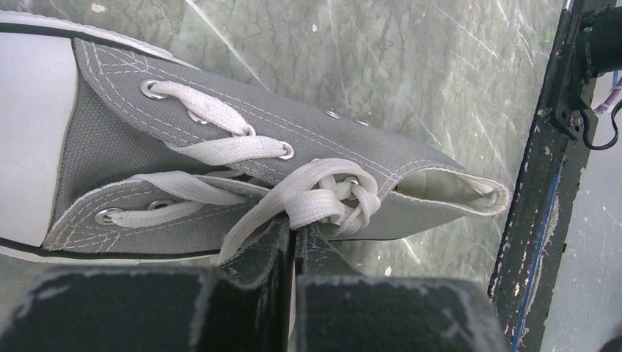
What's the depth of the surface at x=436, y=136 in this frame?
~24.4 centimeters
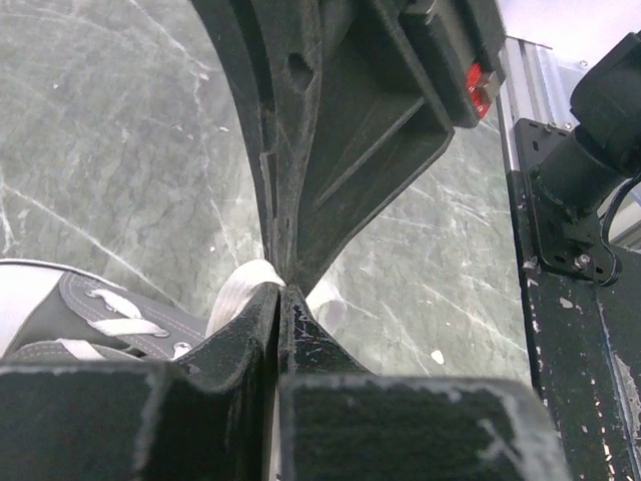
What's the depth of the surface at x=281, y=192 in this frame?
~13.2 centimeters
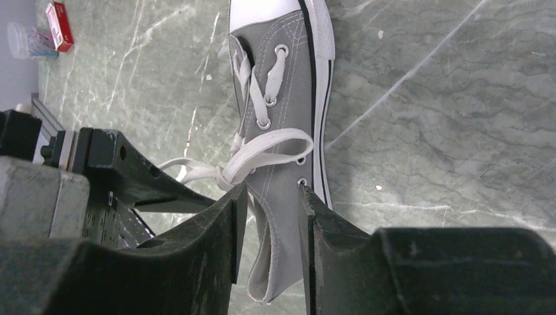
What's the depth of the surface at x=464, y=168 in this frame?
~17.7 centimeters
